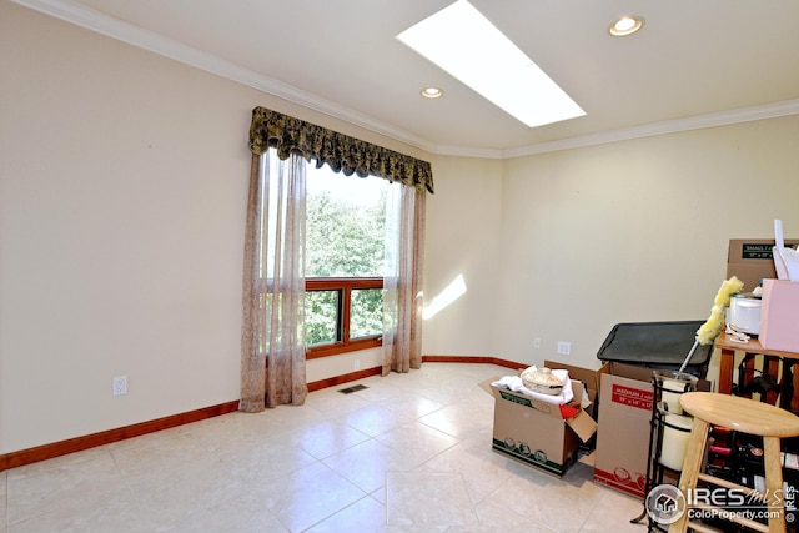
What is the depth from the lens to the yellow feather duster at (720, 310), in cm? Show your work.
Opposite edges: (736, 277), (702, 344)
Real span parallel to the image plane ≈ 34.4 cm
Span in the image = √((736 − 702)² + (344 − 277)²) = 75 px
Focal length ≈ 360 px
Depth = focal length × real span / span in the image = 360 × 34.4 / 75 = 165.1 cm
